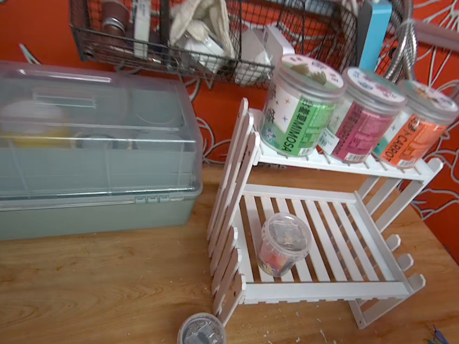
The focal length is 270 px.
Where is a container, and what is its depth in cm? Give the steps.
Pixel: (306, 86)
Opposite edges: (268, 91), (328, 121)
Apparent size = √((328 − 268)² + (121 − 91)²) = 67 px
Real size ≈ 7.6 cm
Depth = focal length × real size / apparent size = 270 × 7.6 / 67 = 30.6 cm
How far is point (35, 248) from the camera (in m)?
0.475
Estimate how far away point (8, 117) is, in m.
0.361
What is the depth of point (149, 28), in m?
0.383
